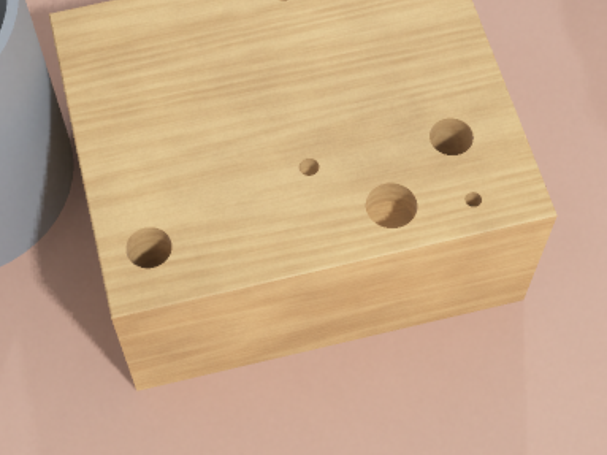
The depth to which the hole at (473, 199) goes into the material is 0.8 centimetres.
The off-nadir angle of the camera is 28°.
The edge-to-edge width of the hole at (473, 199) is 0.5 centimetres.
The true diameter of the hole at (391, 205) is 1.6 centimetres.
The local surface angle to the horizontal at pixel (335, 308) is 90°.
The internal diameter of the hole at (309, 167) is 0.7 centimetres.
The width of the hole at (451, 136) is 1.4 centimetres.
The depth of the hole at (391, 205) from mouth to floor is 1.2 centimetres.
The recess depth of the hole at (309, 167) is 0.6 centimetres.
